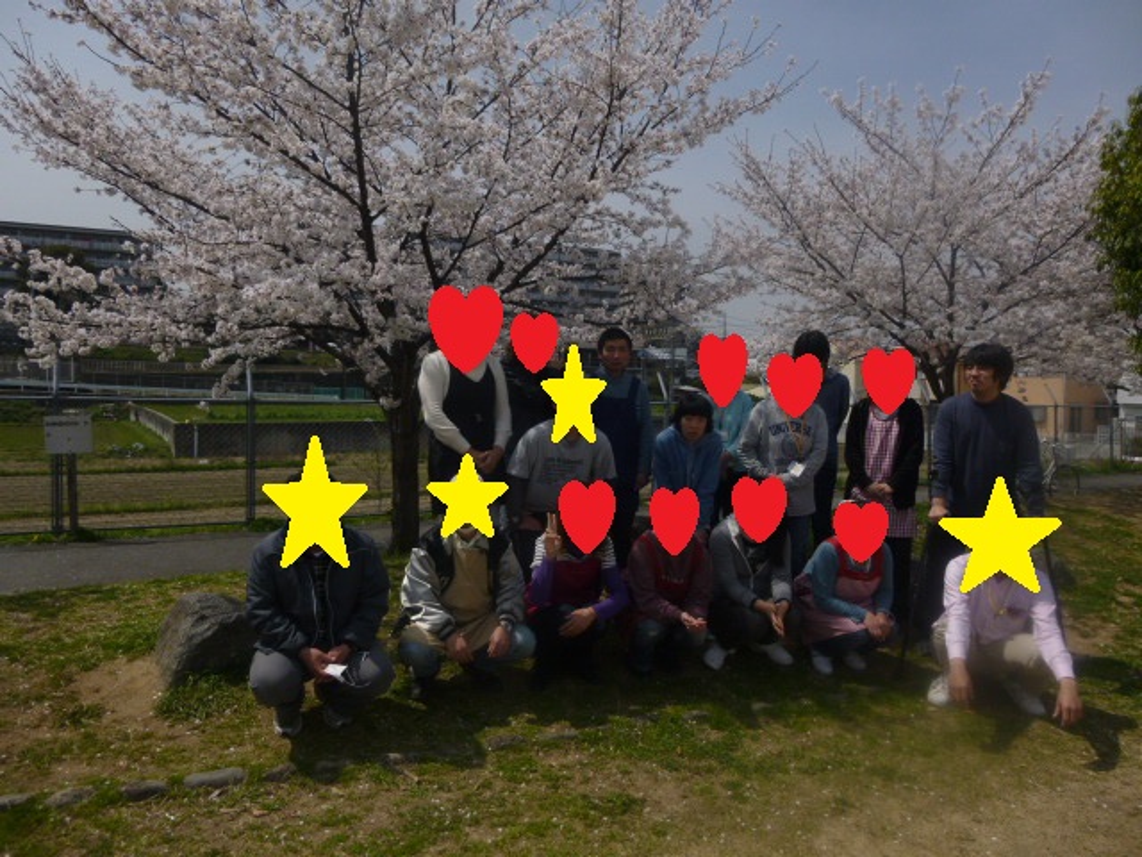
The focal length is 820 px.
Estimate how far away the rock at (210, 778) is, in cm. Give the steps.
Opposite edges: (182, 785), (246, 773)
Real size ≈ 21.6 cm
Size in the image = √((246 - 182)² + (785 - 773)²) = 65 px
Depth = focal length · real size / size in the image = 820 · 21.6 / 65 = 272.5 cm
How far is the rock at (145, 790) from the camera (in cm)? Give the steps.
Opposite edges: (121, 793), (169, 787)
Real size ≈ 15.6 cm
Size in the image = √((169 - 121)² + (793 - 787)²) = 48 px
Depth = focal length · real size / size in the image = 820 · 15.6 / 48 = 266.5 cm
